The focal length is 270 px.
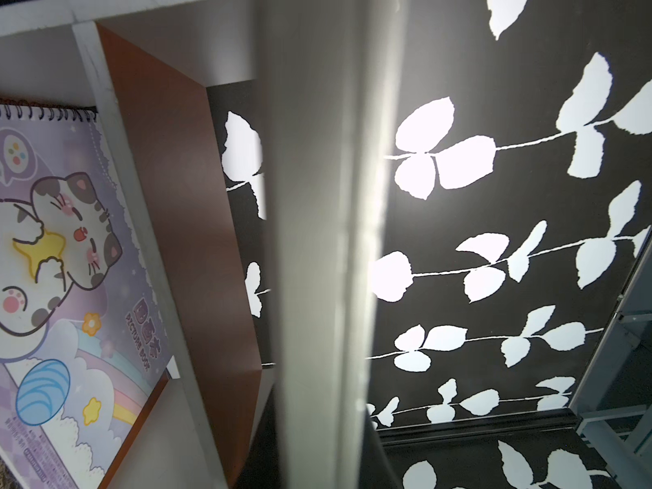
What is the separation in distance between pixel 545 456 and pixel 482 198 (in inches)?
25.30

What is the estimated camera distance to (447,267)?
1.719 feet

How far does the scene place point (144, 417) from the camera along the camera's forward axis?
0.928 feet

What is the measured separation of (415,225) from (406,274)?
0.309 ft

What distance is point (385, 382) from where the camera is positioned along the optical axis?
66.0 centimetres

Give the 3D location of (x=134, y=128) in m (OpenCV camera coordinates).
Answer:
(-0.100, -0.057, 0.134)

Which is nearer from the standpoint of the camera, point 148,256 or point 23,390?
point 148,256

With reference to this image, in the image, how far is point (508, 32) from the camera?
365 millimetres

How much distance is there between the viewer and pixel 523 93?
400mm

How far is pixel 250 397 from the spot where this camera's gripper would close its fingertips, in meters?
0.218

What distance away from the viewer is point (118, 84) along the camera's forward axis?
0.125 metres

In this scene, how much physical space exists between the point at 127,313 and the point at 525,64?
56.8cm

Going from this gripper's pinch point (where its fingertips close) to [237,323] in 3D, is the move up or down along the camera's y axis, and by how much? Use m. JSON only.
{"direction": "down", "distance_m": 0.024}

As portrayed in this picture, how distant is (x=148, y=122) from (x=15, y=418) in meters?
0.198

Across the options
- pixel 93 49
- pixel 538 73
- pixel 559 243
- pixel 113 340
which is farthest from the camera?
pixel 559 243

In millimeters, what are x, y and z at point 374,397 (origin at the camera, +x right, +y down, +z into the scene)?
(113, 346, 683)

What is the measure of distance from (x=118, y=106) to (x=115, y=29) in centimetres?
3.4

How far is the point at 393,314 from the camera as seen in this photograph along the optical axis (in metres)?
0.566

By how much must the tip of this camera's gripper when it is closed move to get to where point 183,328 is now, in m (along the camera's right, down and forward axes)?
(-0.080, 0.000, 0.067)

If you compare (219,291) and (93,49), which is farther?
(219,291)

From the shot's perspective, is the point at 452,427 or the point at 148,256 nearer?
the point at 148,256

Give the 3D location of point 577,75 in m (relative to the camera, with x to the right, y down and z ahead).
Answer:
(0.341, -0.216, 0.398)

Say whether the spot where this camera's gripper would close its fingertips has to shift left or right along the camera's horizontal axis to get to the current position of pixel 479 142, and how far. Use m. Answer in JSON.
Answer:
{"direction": "right", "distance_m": 0.233}

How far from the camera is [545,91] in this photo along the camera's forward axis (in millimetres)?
403

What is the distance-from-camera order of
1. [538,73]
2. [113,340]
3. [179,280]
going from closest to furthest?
[179,280], [113,340], [538,73]

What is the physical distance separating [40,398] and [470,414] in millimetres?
858

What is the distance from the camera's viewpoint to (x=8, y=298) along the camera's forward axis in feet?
0.544
